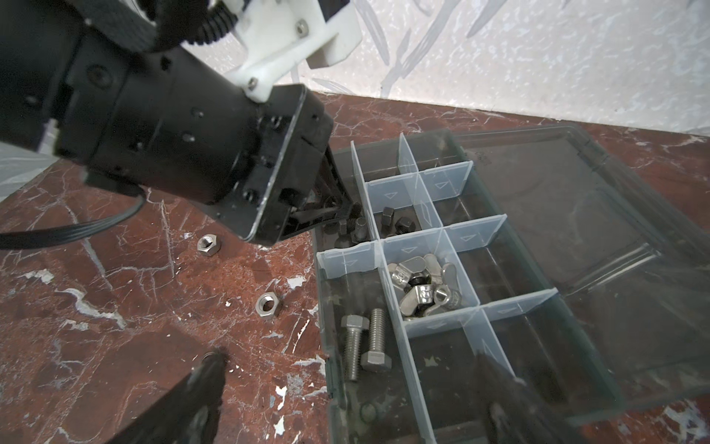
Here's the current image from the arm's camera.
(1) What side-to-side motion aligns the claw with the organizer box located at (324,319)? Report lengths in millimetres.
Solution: About 16 millimetres left.
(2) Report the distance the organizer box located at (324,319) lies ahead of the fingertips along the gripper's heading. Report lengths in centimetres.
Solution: Roughly 9.7 centimetres.
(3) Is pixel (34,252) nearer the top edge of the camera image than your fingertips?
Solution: Yes.
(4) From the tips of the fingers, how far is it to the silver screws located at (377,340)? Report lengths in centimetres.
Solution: approx 14.4 centimetres
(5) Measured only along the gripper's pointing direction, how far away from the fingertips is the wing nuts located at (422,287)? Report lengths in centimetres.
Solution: Looks like 12.3 centimetres.
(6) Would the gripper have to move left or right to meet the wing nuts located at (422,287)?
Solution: I'd say right.
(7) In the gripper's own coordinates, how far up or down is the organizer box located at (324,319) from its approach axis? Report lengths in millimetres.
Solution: Shift 78 millimetres down.
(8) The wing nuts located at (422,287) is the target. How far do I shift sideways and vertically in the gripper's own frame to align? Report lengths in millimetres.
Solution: The gripper should go 75 millimetres right and 69 millimetres down.
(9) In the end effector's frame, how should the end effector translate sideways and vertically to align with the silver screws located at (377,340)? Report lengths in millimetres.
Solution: Move 31 millimetres right and 103 millimetres down.
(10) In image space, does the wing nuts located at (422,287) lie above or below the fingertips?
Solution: In the picture, the wing nuts located at (422,287) is above the fingertips.
